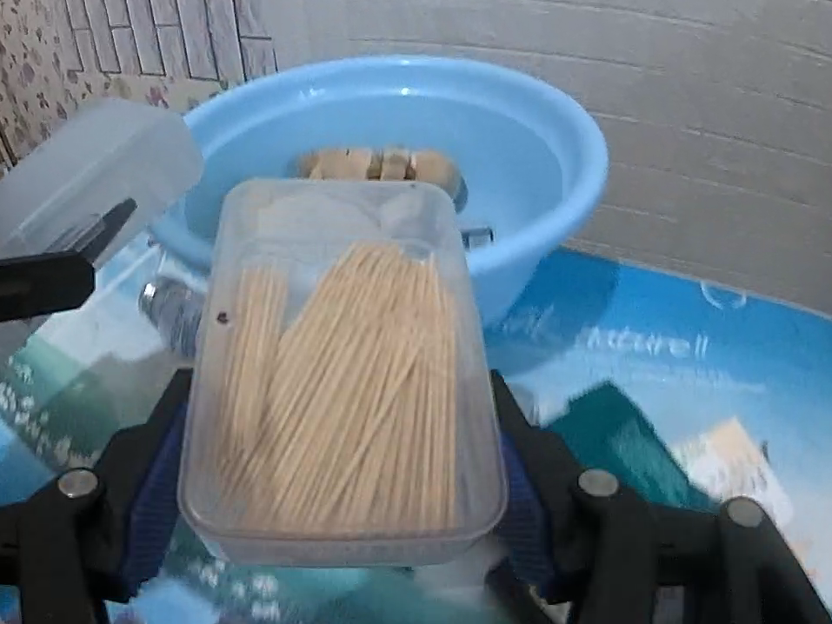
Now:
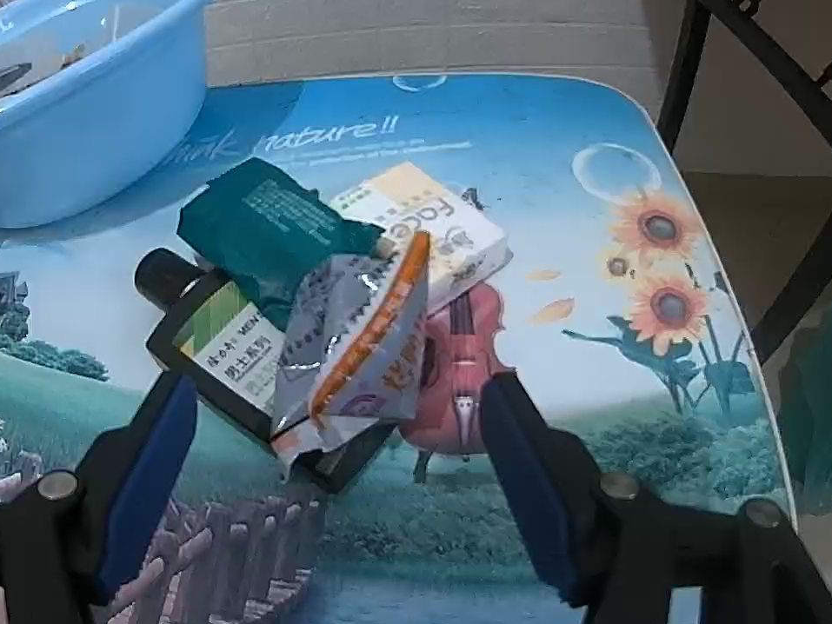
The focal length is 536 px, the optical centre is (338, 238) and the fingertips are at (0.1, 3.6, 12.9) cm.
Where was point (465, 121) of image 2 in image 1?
[762, 358]
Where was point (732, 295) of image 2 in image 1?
out of view
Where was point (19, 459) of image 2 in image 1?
out of view
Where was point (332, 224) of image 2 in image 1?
[684, 488]
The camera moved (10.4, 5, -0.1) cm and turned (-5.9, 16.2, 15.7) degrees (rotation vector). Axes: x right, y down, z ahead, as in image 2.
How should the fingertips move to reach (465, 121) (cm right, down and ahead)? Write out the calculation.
Same point in image 1: (762, 358)
Lens distortion: too large to triangulate
Depth ≈ 29.3 cm
Right of the camera ≈ 7.2 cm
Down from the camera ≈ -6.7 cm
Offset = (right, down, depth) - fingertips = (7.2, -6.7, 29.3) - (0.1, 3.6, 12.9) = (7.1, -10.3, 16.4) cm
Would the fingertips close on that exact spot? no
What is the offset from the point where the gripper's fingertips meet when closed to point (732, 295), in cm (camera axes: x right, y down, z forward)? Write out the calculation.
Same point in image 1: out of view, so can't triangulate
Depth ≈ 18.4 cm
Right of the camera ≈ 17.0 cm
Down from the camera ≈ 2.4 cm
Offset = (right, down, depth) - fingertips = (17.0, 2.4, 18.4) - (0.1, 3.6, 12.9) = (16.9, -1.2, 5.5) cm
Would the fingertips close on that exact spot? no
